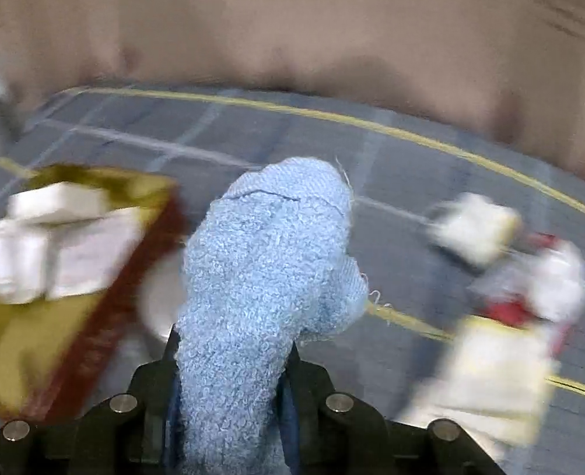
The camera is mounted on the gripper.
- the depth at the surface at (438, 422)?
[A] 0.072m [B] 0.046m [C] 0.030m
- [A] 0.072m
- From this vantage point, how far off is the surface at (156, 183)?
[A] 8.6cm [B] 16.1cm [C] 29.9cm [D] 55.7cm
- [C] 29.9cm
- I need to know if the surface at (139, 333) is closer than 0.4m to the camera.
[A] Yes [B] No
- [A] Yes
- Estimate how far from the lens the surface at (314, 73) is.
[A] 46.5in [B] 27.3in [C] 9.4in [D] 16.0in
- [D] 16.0in
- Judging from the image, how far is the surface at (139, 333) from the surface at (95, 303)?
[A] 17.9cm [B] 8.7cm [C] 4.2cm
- [C] 4.2cm
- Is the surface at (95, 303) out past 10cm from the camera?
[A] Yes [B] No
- [A] Yes
